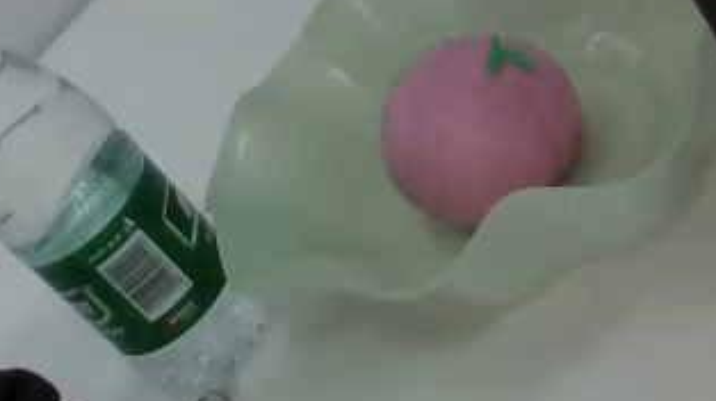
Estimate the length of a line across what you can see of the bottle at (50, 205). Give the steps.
Actual size ≈ 5.7 cm
Edge pixels: (9, 247), (124, 133)
Apparent size = sqrt((124 - 9)^2 + (247 - 133)^2) = 162 px
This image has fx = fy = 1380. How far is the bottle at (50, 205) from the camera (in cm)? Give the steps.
Distance from the camera = focal length * actual size / apparent size = 1380 * 5.7 / 162 = 48.6 cm
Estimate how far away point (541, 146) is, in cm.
43.8
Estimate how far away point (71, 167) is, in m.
0.470
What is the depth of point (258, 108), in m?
0.530
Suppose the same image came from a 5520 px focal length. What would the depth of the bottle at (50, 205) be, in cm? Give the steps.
Distance from the camera = focal length * actual size / apparent size = 5520 * 5.7 / 162 = 194.2 cm
